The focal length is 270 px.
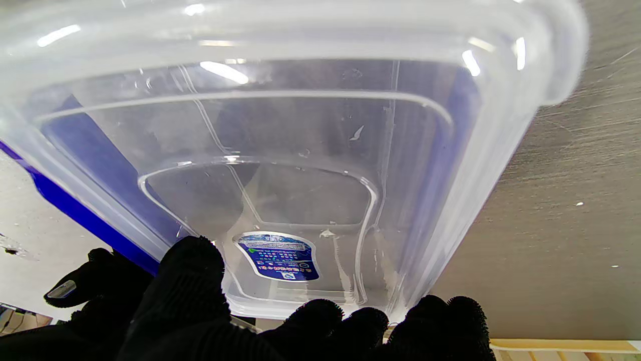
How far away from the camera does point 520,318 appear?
1.238ft

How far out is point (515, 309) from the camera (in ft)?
1.153

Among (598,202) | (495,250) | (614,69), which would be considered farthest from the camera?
(495,250)

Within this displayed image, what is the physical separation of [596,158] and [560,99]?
0.066 metres

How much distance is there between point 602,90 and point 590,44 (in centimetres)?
2.9

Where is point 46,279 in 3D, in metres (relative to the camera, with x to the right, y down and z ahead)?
(-0.459, 0.150, 0.462)

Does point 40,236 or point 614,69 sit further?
point 40,236

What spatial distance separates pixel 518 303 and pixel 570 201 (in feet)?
0.719

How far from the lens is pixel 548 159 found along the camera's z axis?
15.4 centimetres

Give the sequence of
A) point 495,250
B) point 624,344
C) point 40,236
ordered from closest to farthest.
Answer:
point 495,250
point 40,236
point 624,344

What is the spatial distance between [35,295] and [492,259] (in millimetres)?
829

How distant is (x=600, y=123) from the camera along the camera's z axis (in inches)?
5.21

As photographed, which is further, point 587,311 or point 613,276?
point 587,311

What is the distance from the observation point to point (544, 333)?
0.420 meters

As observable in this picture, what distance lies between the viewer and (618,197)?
0.563 ft

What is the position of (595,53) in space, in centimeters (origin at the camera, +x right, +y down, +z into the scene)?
(11.3, -5.5, 10.7)

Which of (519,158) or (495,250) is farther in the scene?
(495,250)

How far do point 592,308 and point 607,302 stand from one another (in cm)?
2.4

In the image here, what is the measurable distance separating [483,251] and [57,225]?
0.439m

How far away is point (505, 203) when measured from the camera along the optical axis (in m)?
0.188

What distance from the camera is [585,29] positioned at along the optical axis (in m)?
0.097

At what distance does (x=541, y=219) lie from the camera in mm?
199

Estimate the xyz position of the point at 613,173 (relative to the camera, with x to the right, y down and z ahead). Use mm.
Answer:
(175, -11, 156)
